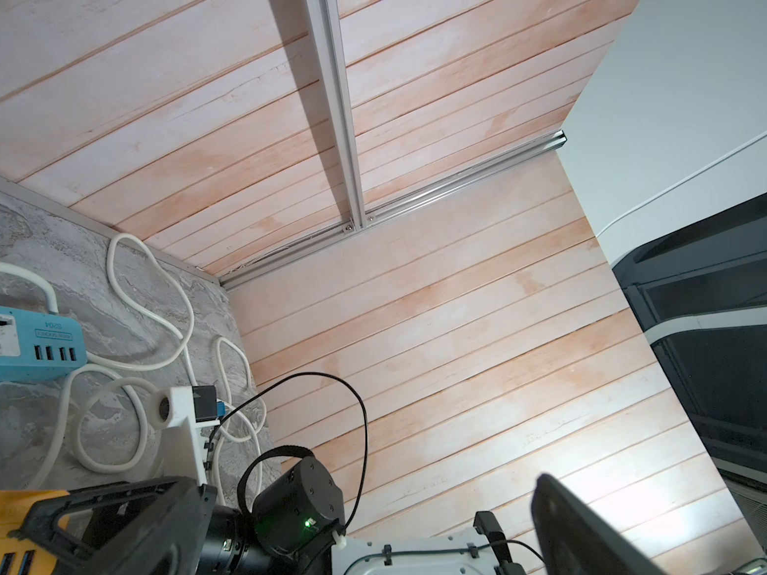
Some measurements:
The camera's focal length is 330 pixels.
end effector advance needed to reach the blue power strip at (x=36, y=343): 6.9 in
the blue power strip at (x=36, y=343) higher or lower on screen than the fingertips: Higher
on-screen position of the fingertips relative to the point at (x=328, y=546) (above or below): Above
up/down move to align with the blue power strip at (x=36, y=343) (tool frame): Down 2.7 in
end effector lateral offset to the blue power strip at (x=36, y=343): Left 11.1 in
